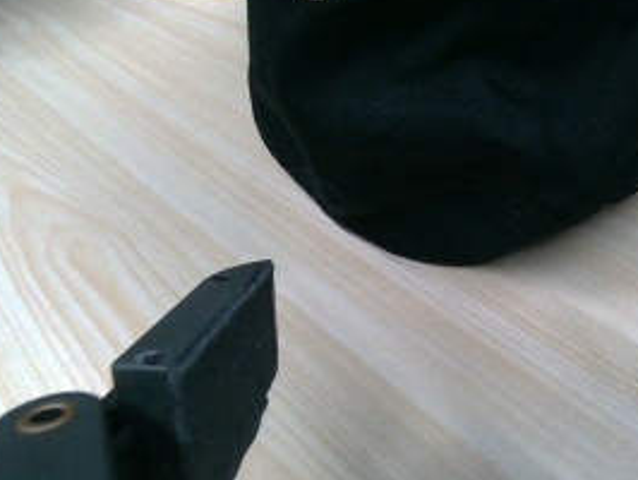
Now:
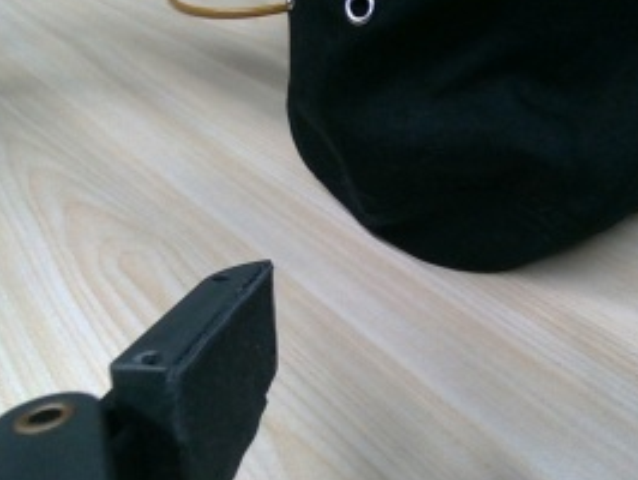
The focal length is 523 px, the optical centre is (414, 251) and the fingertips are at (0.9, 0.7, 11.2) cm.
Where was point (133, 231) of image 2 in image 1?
[85, 220]
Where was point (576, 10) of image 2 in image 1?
out of view
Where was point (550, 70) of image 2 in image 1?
[523, 54]
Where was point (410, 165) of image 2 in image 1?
[375, 153]
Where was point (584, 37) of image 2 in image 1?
[559, 18]
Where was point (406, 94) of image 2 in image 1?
[370, 77]
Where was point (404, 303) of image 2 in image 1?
[370, 298]
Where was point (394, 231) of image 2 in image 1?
[360, 222]
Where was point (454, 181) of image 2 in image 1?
[422, 170]
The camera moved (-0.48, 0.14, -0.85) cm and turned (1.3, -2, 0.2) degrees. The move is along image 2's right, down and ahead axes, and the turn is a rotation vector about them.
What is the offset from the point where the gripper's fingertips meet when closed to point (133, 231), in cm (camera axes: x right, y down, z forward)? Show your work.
In image 1: (85, 220)
Lens distortion: small
With the camera's turn undone = (85, 220) rotated by (-1.3, 2, -0.2) degrees = (110, 234)
Shift in x = 110 − 133 = -23 px
Pixels from centre = 110 − 414 = -304 px
Depth = (focal length × move right − pixels from centre × move ahead) ÷ shift = (523 × (-0.48) − (-304) × (-0.85)) ÷ (-23) = (-251.04 − 258.4) ÷ (-23) = -509.44 ÷ (-23) = 22.1 cm
Right of the camera = (x − centre x) × depth ÷ focal length = (133 − 414) × 22.1 ÷ 523 = -11.9 cm
Down from the camera = (y − centre y) × depth ÷ focal length = (231 − 251) × 22.1 ÷ 523 = -0.8 cm
Offset = (right, down, depth) − fingertips = (-11.9, -0.8, 22.1) − (0.9, 0.7, 11.2) = (-12.8, -1.5, 10.9) cm
Would the fingertips close on that exact spot? no
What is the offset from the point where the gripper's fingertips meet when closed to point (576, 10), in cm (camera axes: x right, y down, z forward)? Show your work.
In image 1: out of view, so can't triangulate
Depth ≈ 13.2 cm
Right of the camera = (x − centre x) × depth ÷ focal length = (576 − 414) × 13.2 ÷ 523 = 4.1 cm
Down from the camera = (y − centre y) × depth ÷ focal length = (10 − 251) × 13.2 ÷ 523 = -6.1 cm
Offset = (right, down, depth) − fingertips = (4.1, -6.1, 13.2) − (0.9, 0.7, 11.2) = (3.2, -6.8, 2.0) cm
Would the fingertips close on that exact spot? no
